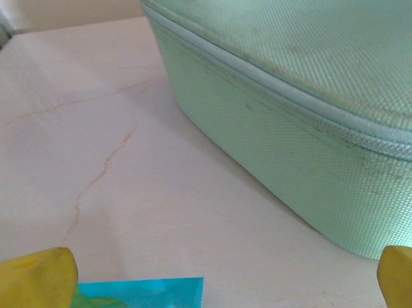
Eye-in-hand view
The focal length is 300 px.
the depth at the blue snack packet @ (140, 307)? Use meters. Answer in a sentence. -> From the viewpoint of this photo, the blue snack packet @ (140, 307) is 0.14 m away.
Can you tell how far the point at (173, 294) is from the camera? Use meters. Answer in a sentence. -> The point at (173, 294) appears at a camera distance of 0.14 m.
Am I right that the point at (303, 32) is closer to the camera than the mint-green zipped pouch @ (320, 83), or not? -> No.
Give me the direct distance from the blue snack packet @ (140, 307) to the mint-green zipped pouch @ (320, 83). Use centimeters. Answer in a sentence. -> The real-world distance between the blue snack packet @ (140, 307) and the mint-green zipped pouch @ (320, 83) is approximately 12 cm.
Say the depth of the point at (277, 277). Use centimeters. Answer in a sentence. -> Looking through the camera, the point at (277, 277) is about 15 cm away.
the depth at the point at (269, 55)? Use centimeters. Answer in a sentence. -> Relative to the camera, the point at (269, 55) sits at a depth of 12 cm.
